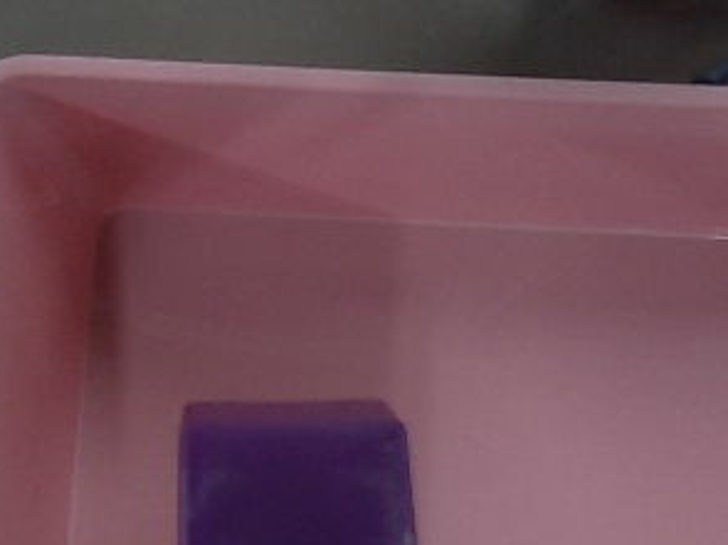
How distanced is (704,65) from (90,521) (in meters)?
0.218

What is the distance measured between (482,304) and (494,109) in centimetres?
9.7

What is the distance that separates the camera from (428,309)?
0.328m

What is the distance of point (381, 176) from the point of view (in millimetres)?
293

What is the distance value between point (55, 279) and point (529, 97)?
0.425 feet

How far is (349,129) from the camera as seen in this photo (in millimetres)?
257

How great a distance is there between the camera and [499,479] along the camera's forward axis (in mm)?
322

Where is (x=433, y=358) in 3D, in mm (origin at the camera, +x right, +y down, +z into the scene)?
(19, 24, 326)

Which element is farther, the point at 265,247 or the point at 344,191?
the point at 265,247

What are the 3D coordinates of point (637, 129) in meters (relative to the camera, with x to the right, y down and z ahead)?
(0.057, -0.030, 0.252)

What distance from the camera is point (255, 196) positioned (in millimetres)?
315

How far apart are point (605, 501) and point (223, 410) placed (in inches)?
7.96

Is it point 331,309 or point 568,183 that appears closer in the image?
point 568,183

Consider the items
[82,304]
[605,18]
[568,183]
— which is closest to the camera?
[568,183]

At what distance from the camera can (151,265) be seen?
32.6 centimetres

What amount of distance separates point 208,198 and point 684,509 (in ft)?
0.507

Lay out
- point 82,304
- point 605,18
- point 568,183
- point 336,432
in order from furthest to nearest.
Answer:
point 605,18
point 82,304
point 568,183
point 336,432

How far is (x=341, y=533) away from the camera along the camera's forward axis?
0.455 ft

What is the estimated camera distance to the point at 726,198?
0.303 meters

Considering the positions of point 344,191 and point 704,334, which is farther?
point 704,334

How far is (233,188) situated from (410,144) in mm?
62

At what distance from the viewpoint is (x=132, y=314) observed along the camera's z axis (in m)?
0.324

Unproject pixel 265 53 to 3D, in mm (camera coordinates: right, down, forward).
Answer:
(-29, -65, 339)
